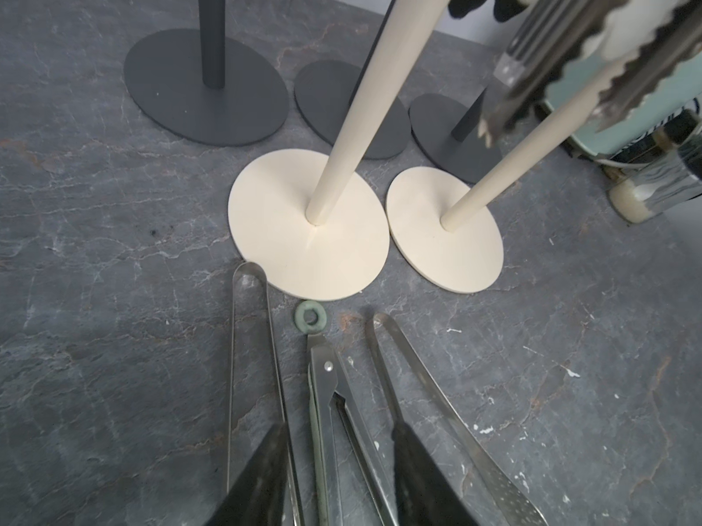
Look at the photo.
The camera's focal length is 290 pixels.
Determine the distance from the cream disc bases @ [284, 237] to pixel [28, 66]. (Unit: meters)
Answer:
around 0.227 m
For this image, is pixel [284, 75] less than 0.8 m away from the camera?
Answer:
yes
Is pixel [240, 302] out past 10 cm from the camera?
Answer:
yes
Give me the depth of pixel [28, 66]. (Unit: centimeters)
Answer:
around 21.3 cm
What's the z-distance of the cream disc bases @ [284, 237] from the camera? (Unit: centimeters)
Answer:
around 23.1 cm
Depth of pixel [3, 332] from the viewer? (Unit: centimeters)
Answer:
around 14.8 cm
